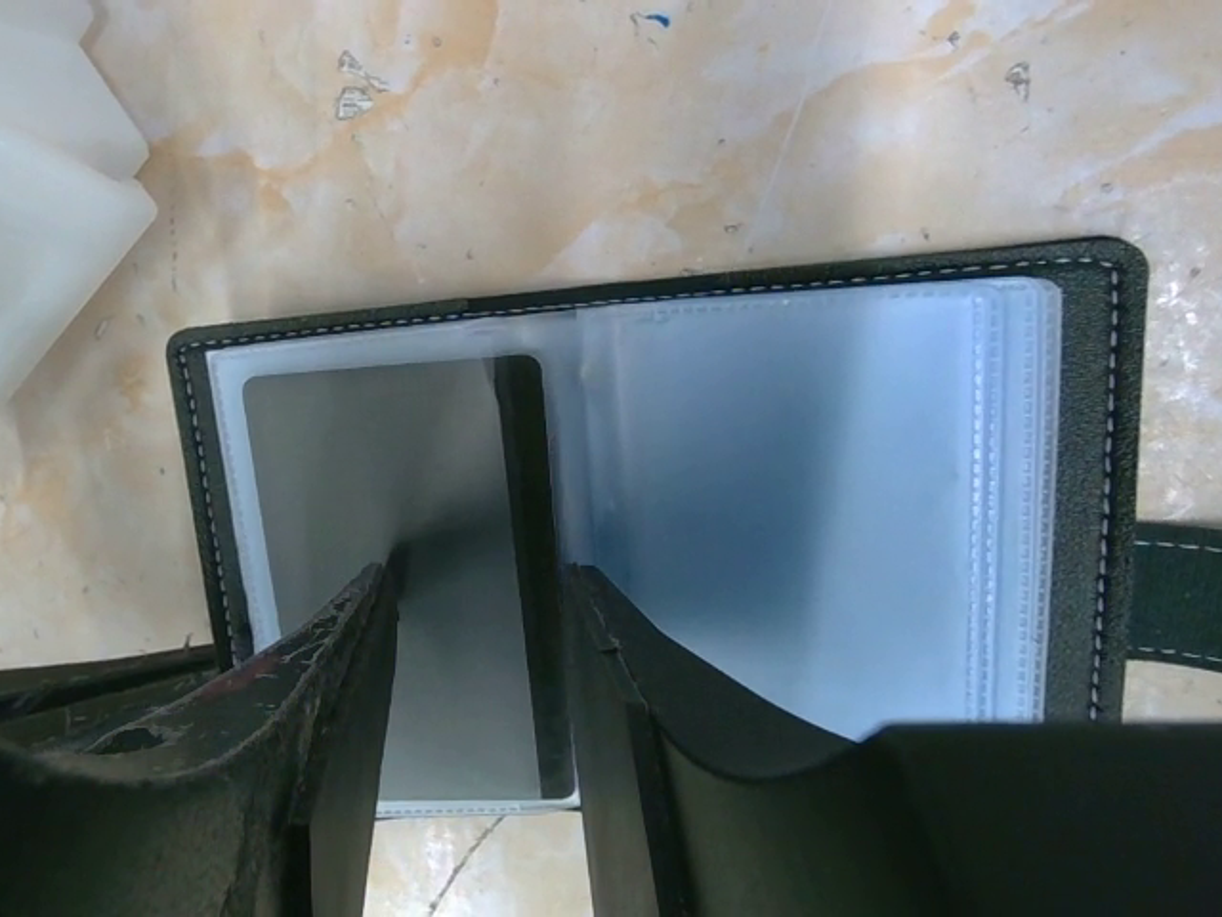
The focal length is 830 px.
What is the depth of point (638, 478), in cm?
14.3
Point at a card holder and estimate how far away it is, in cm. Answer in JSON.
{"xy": [816, 444], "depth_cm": 13.3}
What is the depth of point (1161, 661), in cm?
12.3
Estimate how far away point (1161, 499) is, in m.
0.12
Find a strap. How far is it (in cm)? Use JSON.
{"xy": [1221, 581], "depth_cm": 11.7}
